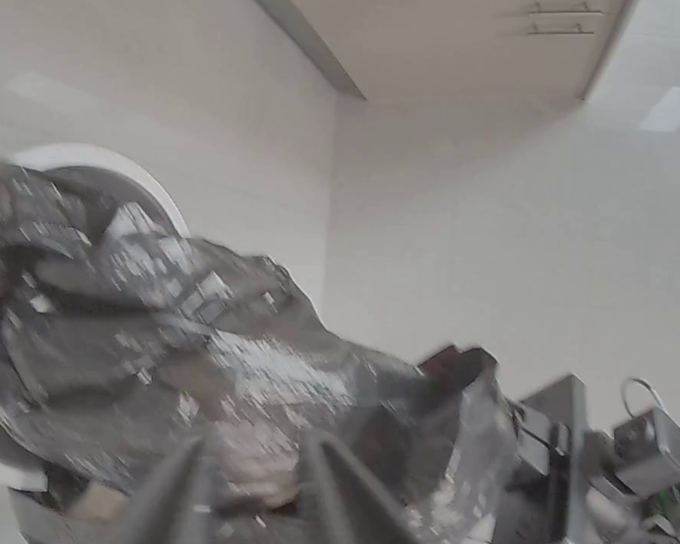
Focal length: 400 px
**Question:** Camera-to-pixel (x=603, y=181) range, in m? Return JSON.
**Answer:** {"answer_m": 0.998}

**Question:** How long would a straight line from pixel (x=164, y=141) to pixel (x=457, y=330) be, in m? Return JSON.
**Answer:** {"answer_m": 0.905}

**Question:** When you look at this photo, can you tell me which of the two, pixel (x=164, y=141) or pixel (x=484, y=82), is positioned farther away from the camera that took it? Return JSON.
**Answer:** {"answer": "pixel (x=484, y=82)"}

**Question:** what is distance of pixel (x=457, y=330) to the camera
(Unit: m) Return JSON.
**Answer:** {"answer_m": 1.126}

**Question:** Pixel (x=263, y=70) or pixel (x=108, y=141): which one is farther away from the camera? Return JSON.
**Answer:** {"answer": "pixel (x=263, y=70)"}

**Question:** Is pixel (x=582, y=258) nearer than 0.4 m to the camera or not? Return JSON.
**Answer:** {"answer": false}

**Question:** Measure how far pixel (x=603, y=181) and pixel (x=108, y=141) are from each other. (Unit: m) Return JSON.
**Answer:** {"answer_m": 1.171}

